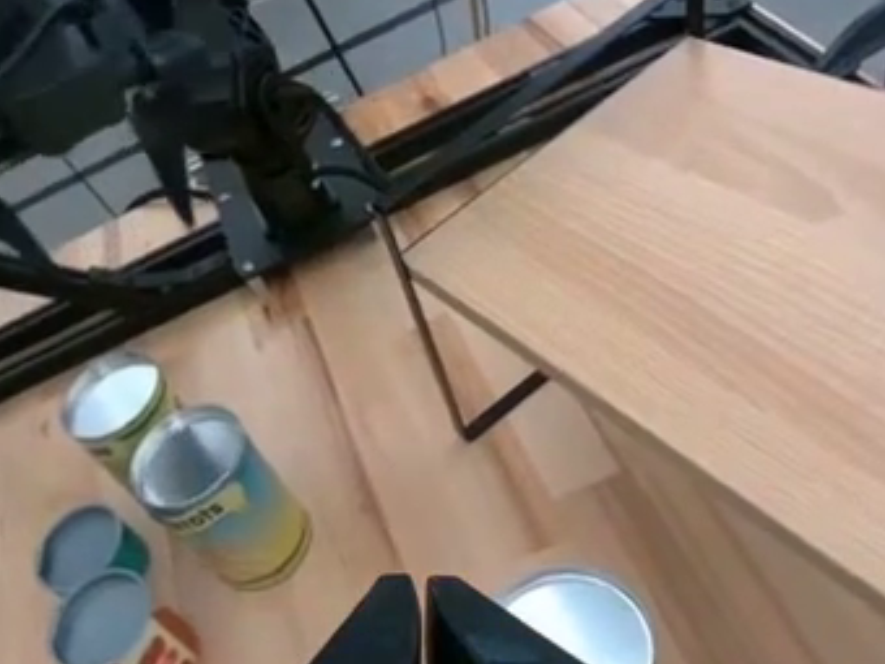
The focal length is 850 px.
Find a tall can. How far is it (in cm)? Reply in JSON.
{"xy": [121, 399], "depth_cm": 49.9}
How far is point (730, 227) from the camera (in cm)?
35.1
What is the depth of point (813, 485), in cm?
27.7
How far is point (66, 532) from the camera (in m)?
0.556
